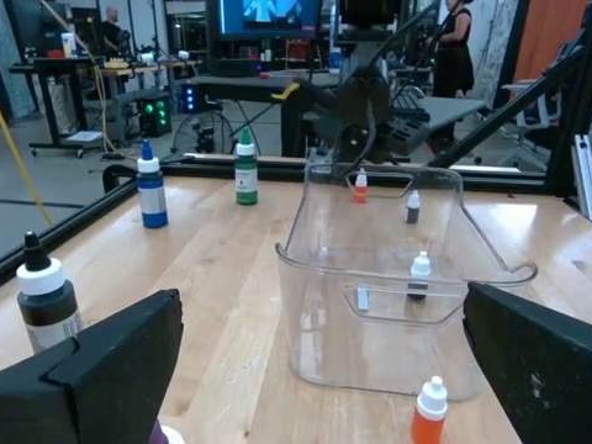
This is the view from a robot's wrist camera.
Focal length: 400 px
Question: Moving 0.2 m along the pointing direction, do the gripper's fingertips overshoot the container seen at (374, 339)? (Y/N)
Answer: Y

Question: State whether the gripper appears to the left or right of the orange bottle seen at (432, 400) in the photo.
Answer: left

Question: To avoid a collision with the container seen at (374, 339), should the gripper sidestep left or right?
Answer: left

